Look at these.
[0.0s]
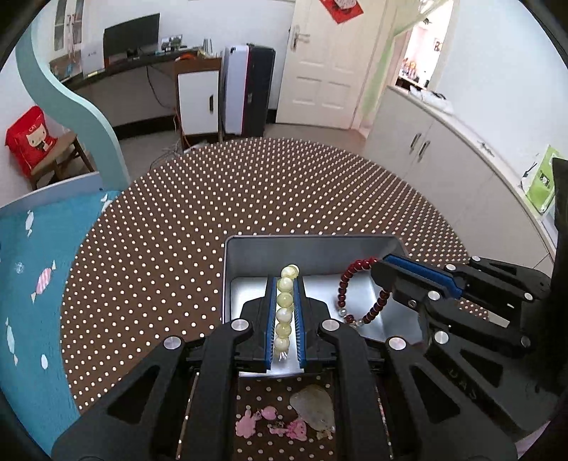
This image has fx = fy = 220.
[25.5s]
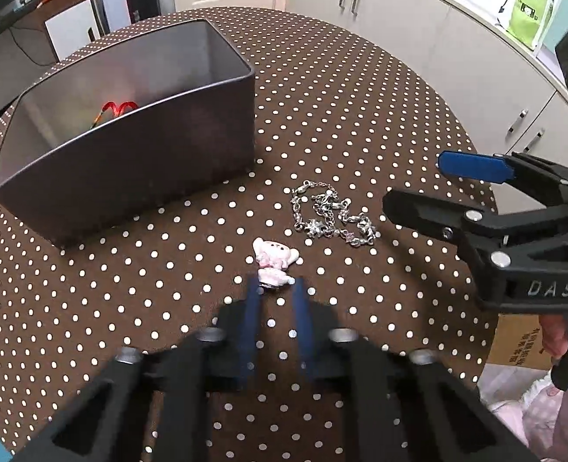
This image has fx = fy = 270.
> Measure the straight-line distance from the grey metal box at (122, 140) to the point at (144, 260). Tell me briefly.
Around 6.6 cm.
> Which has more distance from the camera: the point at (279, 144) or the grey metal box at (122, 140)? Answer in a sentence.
The point at (279, 144) is deeper.
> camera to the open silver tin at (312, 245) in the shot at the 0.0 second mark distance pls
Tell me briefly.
Close to 17.0 cm.
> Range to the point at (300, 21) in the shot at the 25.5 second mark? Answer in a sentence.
It's about 27.7 cm away.
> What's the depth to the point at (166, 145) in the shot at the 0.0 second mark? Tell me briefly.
Depth: 156.2 cm.
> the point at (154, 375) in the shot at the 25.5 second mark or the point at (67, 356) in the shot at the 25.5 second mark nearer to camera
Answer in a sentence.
The closer one is the point at (154, 375) in the shot at the 25.5 second mark.
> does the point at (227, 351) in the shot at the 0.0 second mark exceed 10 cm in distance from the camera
no
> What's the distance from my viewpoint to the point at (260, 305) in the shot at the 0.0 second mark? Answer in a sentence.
It's about 9.5 cm away.
